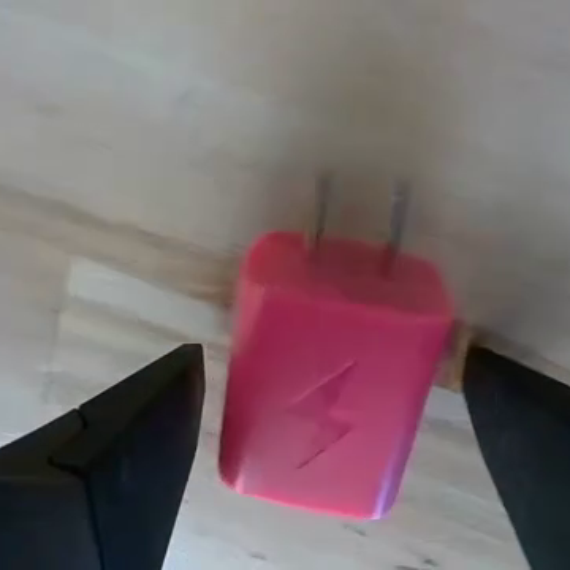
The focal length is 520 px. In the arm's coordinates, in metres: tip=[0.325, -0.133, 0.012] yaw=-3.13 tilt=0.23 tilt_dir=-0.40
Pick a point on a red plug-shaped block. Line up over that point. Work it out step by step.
Red plug-shaped block: pixel (330, 380)
Going straight down, the gripper lands at: (340, 379)
Error right in the image ≈ 0.001 m
Error up in the image ≈ 0.010 m
Image right, in the arm's axes = (cos(yaw), sin(yaw)) = (cos(-3.13), sin(-3.13)) = (-1.000, -0.012)
Image up, in the arm's axes = (-sin(yaw), cos(yaw)) = (0.012, -1.000)
Move = error right × image right + error up × image up = 0.001 × (-1.000, -0.012) + 0.010 × (0.012, -1.000) = (-0.001, -0.010) m
New position = tip + move = (0.325, -0.133) + (-0.001, -0.010) = (0.324, -0.143) m
Length of the move = √((-0.001)² + (-0.010)²) = 0.010 m
Lined up already (within 0.02 m)? 0.010 < 0.02, so yes
